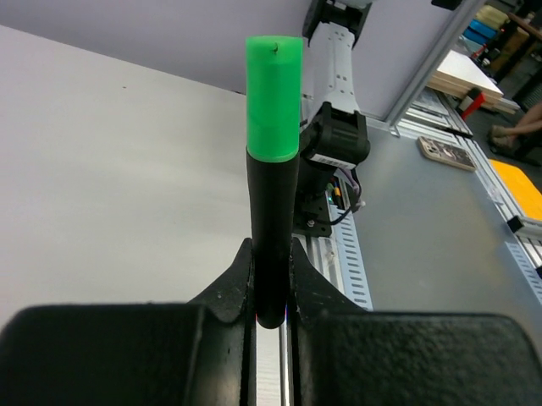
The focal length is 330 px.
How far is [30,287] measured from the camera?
0.322 m

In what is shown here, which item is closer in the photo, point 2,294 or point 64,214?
point 2,294

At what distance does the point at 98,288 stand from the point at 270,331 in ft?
0.625

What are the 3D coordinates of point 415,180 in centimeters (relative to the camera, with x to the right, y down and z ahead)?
(28.9, -5.0, 68.5)

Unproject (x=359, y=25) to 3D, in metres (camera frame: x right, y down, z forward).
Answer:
(0.140, -0.300, 0.550)

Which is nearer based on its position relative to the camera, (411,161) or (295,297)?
(295,297)

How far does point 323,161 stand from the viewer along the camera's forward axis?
17.68 inches

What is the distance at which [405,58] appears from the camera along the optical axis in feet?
2.338

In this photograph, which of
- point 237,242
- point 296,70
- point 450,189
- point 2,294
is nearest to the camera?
point 296,70

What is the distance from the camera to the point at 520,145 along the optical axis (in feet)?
10.918

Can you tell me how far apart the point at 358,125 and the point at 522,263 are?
452 millimetres

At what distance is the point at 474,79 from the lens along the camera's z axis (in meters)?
1.025

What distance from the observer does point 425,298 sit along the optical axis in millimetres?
483

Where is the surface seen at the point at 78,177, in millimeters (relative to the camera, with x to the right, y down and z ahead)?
(-254, -35, 422)

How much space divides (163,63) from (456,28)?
0.602 metres

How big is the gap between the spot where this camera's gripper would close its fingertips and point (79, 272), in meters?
0.290

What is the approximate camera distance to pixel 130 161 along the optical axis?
1.537 feet

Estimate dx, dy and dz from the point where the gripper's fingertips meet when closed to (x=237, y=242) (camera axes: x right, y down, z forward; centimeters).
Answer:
(-4.9, 3.1, 29.1)

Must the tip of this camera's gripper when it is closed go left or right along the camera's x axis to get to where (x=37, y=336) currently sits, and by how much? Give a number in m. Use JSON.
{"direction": "left", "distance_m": 0.022}

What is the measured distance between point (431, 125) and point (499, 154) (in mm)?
2885

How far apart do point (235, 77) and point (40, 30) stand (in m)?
0.382

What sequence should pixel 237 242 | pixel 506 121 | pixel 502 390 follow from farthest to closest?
pixel 506 121
pixel 237 242
pixel 502 390

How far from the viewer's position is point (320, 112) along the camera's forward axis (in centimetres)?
45.2

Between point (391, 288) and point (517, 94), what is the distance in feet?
14.680

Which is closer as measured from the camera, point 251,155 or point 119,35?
point 251,155

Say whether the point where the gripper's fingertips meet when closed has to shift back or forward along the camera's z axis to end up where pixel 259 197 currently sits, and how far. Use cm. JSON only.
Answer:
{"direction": "back", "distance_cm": 4.5}

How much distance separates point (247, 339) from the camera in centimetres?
7.9
